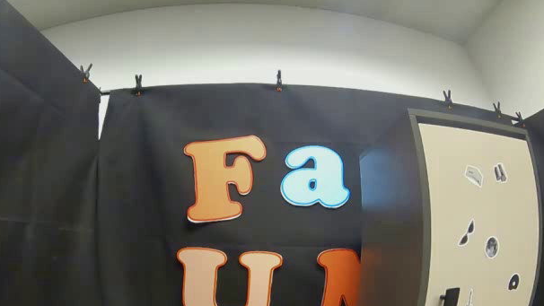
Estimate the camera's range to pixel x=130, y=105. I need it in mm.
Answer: That's 1051 millimeters.
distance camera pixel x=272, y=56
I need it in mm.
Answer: The camera is 1808 millimeters from pixel x=272, y=56.
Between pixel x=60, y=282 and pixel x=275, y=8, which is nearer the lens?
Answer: Should be pixel x=60, y=282.
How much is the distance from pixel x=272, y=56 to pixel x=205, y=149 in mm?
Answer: I'd say 1108 millimeters.
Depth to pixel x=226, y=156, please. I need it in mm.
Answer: Roughly 990 millimeters from the viewpoint.
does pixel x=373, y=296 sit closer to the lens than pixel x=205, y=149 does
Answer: yep
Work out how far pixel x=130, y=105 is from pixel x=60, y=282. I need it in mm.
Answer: Close to 805 millimeters.
